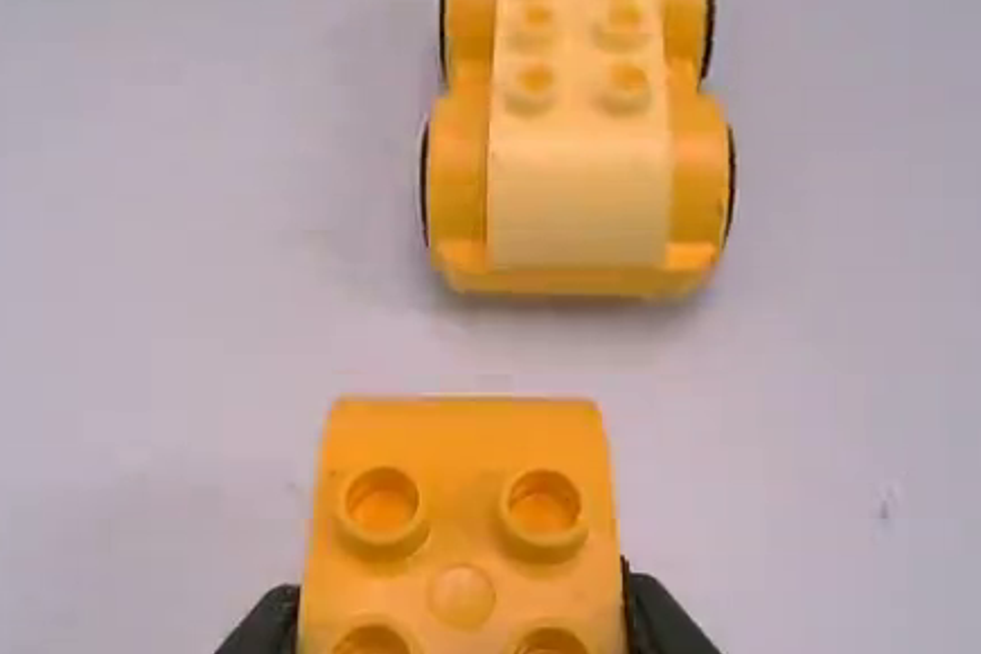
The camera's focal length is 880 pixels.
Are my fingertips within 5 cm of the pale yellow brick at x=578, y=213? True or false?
False.
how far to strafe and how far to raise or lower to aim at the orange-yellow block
Left 0.0 cm; up 1.5 cm.
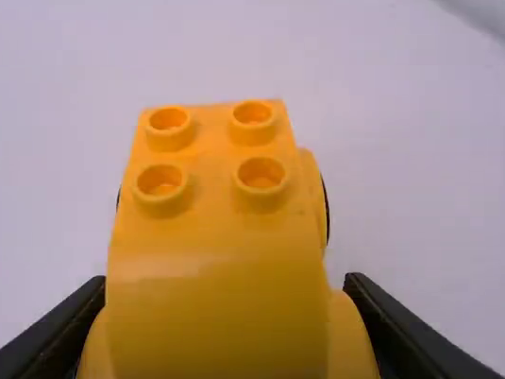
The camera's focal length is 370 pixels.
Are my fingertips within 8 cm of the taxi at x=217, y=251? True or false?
True.
